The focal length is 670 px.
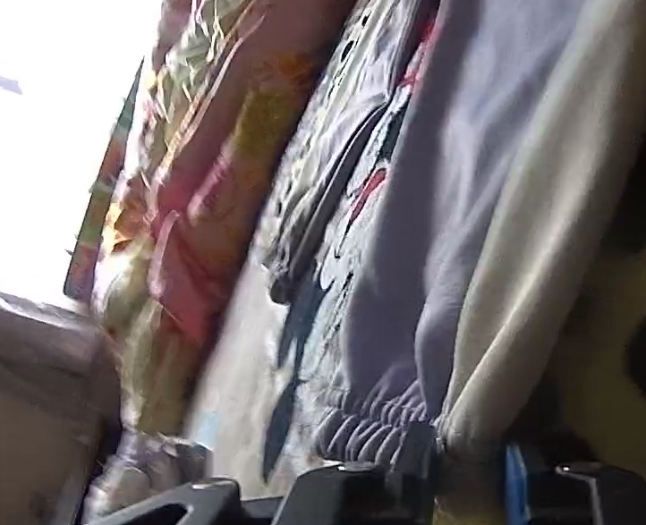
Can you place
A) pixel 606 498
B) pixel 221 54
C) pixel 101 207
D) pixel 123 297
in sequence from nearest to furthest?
pixel 606 498, pixel 221 54, pixel 123 297, pixel 101 207

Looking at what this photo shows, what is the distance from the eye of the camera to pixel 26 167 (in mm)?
1863

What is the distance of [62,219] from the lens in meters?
1.90

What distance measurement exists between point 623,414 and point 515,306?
0.110 feet

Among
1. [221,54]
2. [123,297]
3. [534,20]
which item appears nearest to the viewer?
[534,20]

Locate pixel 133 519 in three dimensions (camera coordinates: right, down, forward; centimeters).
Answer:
(-2.8, 3.5, 8.6)

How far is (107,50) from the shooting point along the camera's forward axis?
183.8cm

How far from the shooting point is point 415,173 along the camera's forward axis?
0.802 feet

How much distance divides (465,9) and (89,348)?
5.435ft

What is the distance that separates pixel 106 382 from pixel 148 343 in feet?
2.93

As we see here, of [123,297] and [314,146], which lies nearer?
[314,146]

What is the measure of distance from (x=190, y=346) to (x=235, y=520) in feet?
2.99

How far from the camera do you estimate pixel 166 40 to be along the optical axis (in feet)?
4.04

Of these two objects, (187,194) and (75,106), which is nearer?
(187,194)

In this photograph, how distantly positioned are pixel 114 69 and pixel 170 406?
3.992 feet

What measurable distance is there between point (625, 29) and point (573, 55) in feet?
0.06

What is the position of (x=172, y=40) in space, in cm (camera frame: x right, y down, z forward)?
(-30.3, -42.2, 121.6)

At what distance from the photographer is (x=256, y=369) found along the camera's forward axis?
1.523 ft

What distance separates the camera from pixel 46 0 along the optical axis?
5.869 ft

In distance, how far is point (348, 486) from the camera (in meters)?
0.10

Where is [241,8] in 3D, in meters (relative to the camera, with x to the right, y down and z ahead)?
(-0.130, -0.364, 0.913)

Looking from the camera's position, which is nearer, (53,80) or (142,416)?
(142,416)

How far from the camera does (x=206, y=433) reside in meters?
0.65
